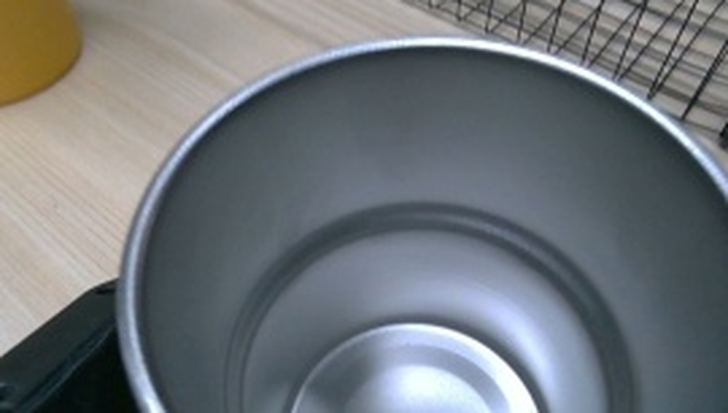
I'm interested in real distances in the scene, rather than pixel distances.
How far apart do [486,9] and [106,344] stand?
216 millimetres

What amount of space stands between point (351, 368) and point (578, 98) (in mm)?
73

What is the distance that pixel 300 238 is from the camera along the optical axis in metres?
0.102

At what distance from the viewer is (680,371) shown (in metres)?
0.078

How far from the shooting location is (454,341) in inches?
4.96

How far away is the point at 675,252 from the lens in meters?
0.081

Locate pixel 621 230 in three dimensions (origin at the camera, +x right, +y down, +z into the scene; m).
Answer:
(0.040, 0.004, 0.090)

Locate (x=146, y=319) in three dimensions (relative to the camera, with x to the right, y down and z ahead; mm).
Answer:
(-25, 13, 66)

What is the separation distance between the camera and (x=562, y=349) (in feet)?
0.351

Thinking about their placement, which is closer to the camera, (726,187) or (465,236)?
(726,187)

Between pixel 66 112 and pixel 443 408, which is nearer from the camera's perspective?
pixel 443 408

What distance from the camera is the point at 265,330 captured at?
0.339ft

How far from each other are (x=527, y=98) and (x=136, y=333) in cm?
6.4

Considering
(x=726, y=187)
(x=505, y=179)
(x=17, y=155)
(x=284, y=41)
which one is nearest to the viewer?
(x=726, y=187)

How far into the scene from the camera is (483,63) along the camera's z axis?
0.090 metres

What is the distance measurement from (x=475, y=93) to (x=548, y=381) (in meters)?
0.058

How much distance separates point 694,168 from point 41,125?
205 millimetres

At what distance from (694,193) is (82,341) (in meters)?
0.079

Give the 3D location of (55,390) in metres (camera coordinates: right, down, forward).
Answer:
(-0.032, 0.019, 0.060)

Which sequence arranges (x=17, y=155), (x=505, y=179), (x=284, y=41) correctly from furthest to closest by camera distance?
(x=284, y=41), (x=17, y=155), (x=505, y=179)

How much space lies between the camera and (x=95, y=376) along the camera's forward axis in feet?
0.219

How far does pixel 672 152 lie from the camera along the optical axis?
79 mm

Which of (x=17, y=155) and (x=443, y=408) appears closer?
(x=443, y=408)
